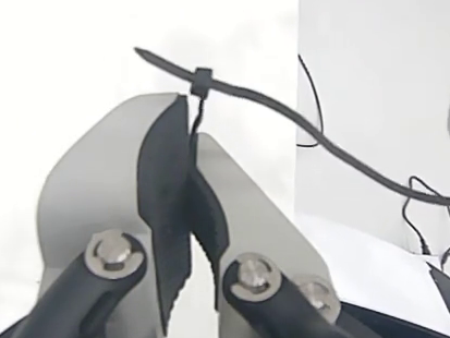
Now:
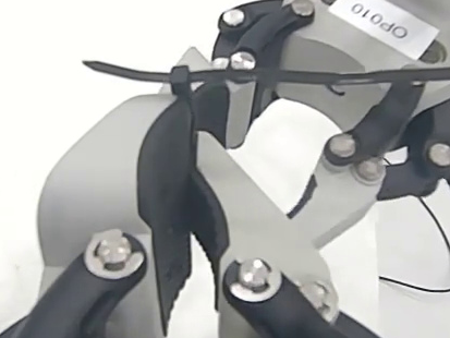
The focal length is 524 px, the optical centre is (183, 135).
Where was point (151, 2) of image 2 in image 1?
out of view
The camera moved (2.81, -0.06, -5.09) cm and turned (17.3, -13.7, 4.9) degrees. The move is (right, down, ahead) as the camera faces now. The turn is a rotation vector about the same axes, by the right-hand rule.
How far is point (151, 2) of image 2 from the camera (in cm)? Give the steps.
Same point in image 1: out of view, so can't triangulate
Depth by eye ≈ 50.6 cm
